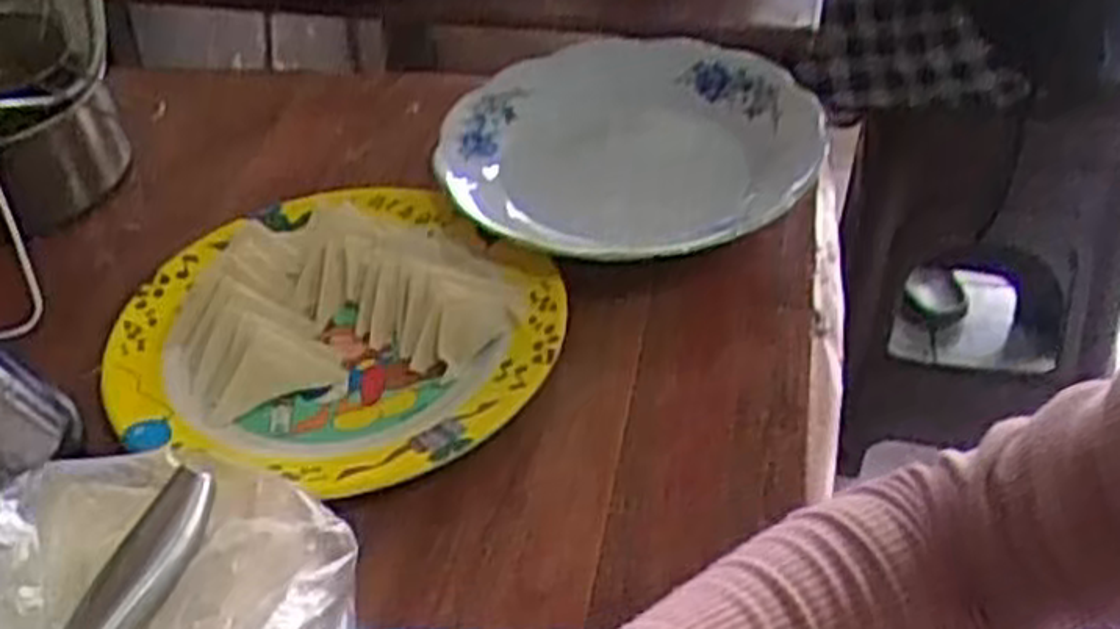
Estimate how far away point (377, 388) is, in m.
0.571
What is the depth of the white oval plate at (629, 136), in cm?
67.2
